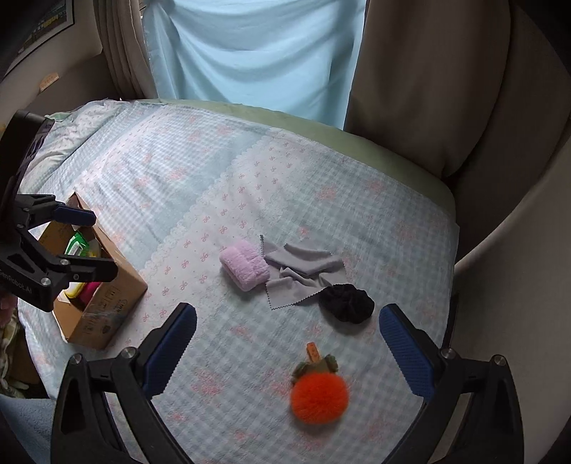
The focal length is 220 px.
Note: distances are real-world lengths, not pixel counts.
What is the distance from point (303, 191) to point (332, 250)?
13.8 centimetres

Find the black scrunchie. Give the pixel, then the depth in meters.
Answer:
(347,302), 0.288 meters

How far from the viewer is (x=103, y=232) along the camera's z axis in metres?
0.323

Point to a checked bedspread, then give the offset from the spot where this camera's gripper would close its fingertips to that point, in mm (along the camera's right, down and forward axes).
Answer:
[200, 171], offset (-202, -208, 335)

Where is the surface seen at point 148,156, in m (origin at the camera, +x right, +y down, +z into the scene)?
(-0.402, -0.260, 0.509)

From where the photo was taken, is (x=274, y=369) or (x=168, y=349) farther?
(x=274, y=369)

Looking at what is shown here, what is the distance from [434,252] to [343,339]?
0.247 m

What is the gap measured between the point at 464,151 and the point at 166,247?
70.4 centimetres

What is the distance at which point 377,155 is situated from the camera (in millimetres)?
501

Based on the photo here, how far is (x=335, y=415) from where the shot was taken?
7.58 inches

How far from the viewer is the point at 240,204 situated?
16.14 inches

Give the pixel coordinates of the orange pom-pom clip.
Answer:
(318, 397)

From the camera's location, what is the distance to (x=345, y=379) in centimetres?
25.7

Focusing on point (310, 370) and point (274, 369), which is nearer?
point (310, 370)

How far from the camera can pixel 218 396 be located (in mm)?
243

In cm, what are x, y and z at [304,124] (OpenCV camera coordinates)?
(5.3, -35.1, 56.6)

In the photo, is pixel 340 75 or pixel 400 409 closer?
pixel 400 409

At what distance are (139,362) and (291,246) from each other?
308 millimetres

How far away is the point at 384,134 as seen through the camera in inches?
20.25

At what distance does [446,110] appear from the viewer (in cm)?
32.4
